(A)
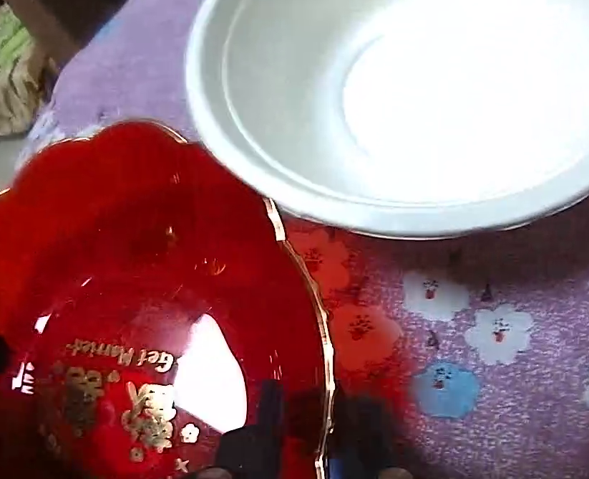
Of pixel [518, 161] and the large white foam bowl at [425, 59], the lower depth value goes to pixel [518, 161].
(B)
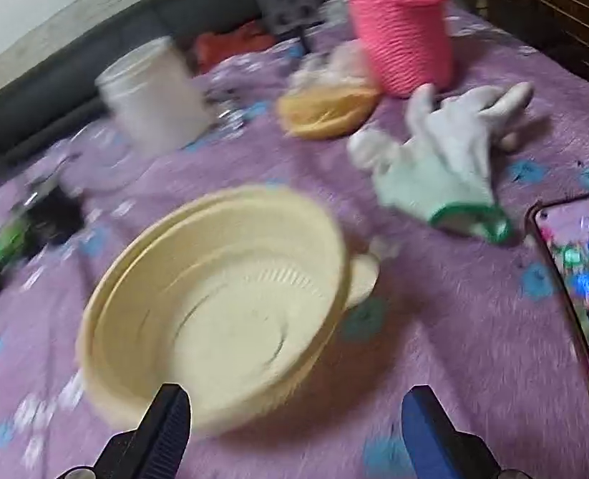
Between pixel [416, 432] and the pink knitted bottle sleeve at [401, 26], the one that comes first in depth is pixel [416, 432].
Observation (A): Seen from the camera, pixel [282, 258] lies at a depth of 131 millimeters.
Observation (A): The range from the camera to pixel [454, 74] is 149 millimeters.
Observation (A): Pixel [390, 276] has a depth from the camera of 139 millimeters.
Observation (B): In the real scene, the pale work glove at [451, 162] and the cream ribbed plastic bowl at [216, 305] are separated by 165 millimeters, point to point.
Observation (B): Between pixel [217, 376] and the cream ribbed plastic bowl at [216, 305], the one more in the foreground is pixel [217, 376].
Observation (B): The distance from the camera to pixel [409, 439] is 102 millimeters.
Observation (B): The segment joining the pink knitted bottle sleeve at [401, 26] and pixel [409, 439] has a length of 305 millimeters.
